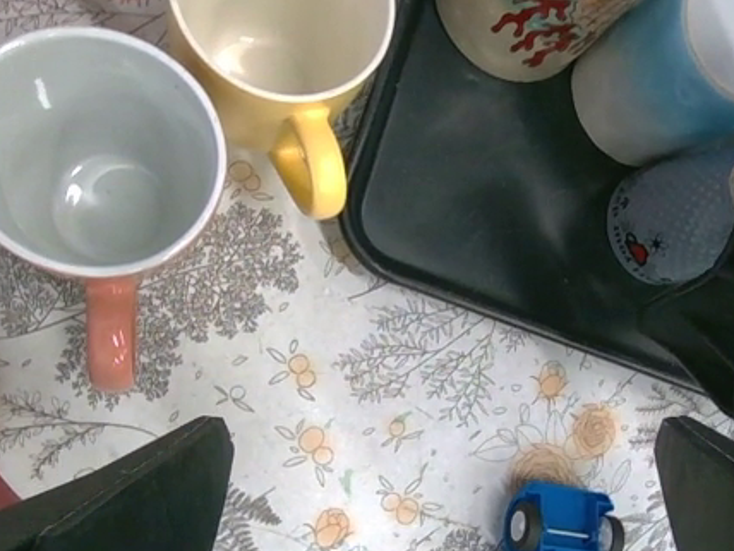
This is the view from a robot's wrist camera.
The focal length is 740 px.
If the image is split into two equal columns numbered 0 and 1 from the right, which holds the light blue mug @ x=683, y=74, column 0 or column 1? column 0
Going by the picture, should the light blue mug be shifted right or left to make it less off-centre? left
